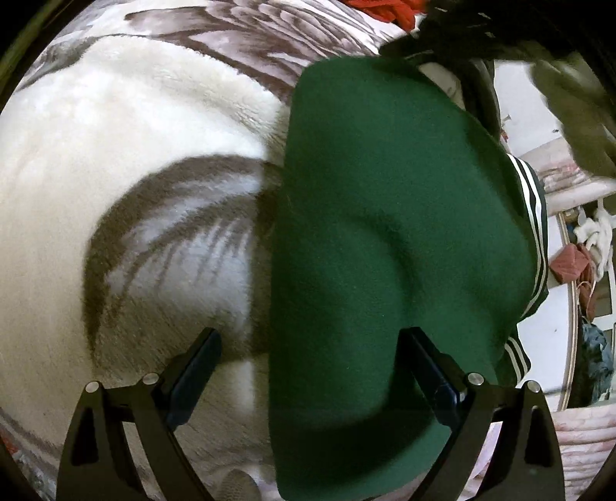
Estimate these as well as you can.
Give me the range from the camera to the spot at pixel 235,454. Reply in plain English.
Seen from the camera, the spot at pixel 235,454 lies at a depth of 0.105 m.

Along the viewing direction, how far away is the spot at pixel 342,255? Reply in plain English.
Seen from the camera, the spot at pixel 342,255 lies at a depth of 0.111 m.

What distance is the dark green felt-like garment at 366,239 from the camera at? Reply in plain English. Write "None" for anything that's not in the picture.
The dark green felt-like garment at 366,239 appears at a camera distance of 0.113 m.

